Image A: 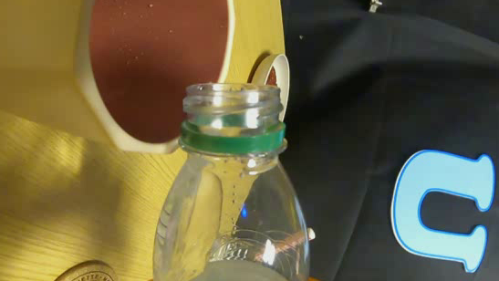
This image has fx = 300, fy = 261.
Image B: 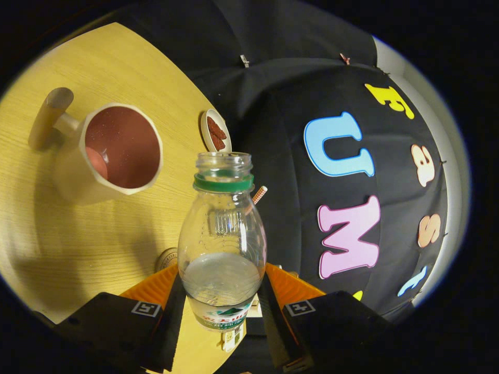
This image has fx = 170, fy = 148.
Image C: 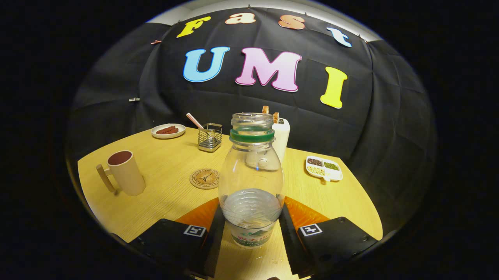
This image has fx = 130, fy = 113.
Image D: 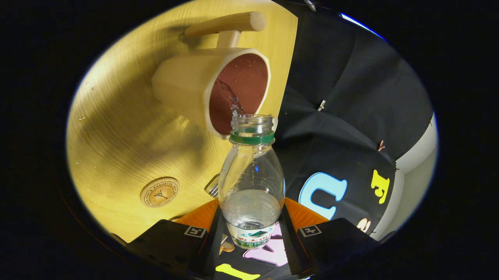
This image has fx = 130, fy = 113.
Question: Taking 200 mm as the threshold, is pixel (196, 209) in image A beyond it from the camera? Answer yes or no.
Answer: No.

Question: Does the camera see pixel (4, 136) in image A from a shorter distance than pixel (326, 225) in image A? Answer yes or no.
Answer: Yes.

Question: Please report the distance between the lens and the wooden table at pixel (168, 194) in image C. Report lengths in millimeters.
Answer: 222

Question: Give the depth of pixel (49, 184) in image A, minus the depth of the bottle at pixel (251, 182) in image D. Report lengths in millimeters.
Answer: 74

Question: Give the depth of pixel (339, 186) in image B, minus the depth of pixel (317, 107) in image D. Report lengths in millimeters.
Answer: -277

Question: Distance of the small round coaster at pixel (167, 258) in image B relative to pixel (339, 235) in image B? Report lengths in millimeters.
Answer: 617

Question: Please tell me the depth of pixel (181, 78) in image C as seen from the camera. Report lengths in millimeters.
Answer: 650

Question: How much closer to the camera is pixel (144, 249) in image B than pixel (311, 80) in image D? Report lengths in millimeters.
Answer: 549

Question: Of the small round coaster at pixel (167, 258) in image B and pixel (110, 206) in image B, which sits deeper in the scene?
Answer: small round coaster at pixel (167, 258) in image B

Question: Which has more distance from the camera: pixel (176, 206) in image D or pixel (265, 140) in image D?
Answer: pixel (176, 206) in image D

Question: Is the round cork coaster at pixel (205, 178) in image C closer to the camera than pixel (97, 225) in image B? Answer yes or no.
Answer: No.

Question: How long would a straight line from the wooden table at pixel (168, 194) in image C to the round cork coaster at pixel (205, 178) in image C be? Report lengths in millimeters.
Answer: 115

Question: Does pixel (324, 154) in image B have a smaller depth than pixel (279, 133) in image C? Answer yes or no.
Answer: No.

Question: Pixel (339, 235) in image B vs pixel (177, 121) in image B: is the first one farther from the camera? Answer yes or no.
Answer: Yes.

